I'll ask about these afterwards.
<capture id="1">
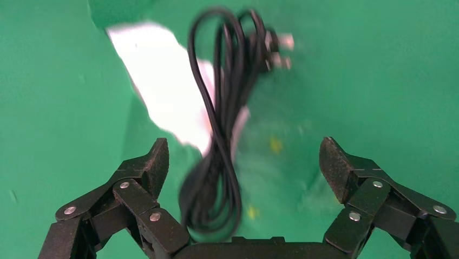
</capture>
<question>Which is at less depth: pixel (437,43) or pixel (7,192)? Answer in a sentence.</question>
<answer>Comparing how far pixel (437,43) and pixel (7,192) are from the camera, the nearer is pixel (437,43).</answer>
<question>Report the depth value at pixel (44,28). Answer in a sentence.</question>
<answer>The range from the camera to pixel (44,28) is 10.3 inches.</answer>
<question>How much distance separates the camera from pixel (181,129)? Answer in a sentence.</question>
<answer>Pixel (181,129) lies at roughly 9.5 inches from the camera.</answer>
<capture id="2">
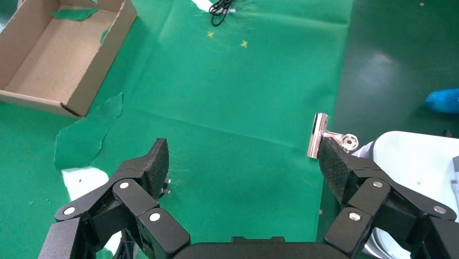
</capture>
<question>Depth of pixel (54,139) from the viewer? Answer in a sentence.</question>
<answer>Seen from the camera, pixel (54,139) lies at a depth of 14.9 inches.</answer>
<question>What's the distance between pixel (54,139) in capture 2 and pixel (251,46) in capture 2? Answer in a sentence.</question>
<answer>The distance from pixel (54,139) in capture 2 to pixel (251,46) in capture 2 is 14.6 inches.</answer>
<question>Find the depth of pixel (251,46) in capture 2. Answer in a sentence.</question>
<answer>The depth at pixel (251,46) in capture 2 is 16.9 inches.</answer>
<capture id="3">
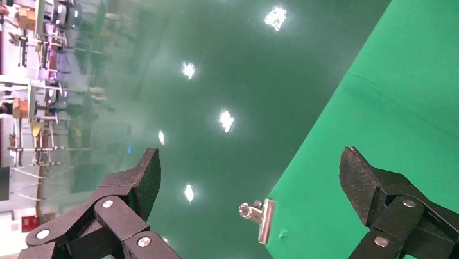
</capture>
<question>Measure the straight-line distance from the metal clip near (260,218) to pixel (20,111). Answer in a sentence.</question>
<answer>Pixel (20,111) lies at a distance from the metal clip near (260,218) of about 184.8 inches.</answer>
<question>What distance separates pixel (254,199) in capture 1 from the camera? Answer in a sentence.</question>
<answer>The depth of pixel (254,199) in capture 1 is 9.3 inches.</answer>
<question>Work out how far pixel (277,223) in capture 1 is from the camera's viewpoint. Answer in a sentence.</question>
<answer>Pixel (277,223) in capture 1 sits 9.3 inches from the camera.</answer>
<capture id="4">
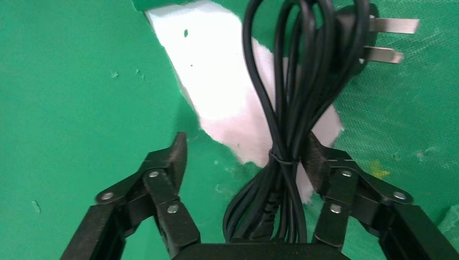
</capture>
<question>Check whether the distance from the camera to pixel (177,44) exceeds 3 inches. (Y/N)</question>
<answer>Y</answer>
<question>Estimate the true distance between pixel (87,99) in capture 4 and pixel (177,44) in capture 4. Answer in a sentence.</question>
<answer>The Euclidean distance from pixel (87,99) in capture 4 to pixel (177,44) in capture 4 measures 4.2 inches.</answer>
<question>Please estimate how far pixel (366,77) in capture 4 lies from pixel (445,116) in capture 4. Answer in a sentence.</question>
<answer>The distance from pixel (366,77) in capture 4 to pixel (445,116) in capture 4 is 2.0 inches.</answer>
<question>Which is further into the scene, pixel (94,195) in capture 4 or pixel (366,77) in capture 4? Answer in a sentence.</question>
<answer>Checking pixel (94,195) in capture 4 against pixel (366,77) in capture 4, the farther from the camera turns out to be pixel (94,195) in capture 4.</answer>
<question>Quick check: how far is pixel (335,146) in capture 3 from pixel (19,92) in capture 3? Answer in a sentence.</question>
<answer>The segment joining pixel (335,146) in capture 3 and pixel (19,92) in capture 3 has a length of 204.8 inches.</answer>
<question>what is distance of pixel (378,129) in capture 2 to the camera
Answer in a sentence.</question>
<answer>Measured from the camera, pixel (378,129) in capture 2 is 14.7 inches away.</answer>
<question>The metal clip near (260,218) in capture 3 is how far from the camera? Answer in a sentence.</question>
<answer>In camera coordinates, the metal clip near (260,218) in capture 3 has a depth of 18.3 inches.</answer>
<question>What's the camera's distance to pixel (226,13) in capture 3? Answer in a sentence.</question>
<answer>The range from the camera to pixel (226,13) in capture 3 is 22.2 inches.</answer>
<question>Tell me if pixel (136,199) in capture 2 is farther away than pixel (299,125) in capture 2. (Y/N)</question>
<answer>N</answer>
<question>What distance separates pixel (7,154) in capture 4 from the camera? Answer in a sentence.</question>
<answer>The depth of pixel (7,154) in capture 4 is 10.7 inches.</answer>
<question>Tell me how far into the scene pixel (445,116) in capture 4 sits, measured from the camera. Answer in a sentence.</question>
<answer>From where the picture was taken, pixel (445,116) in capture 4 is about 5.6 inches away.</answer>
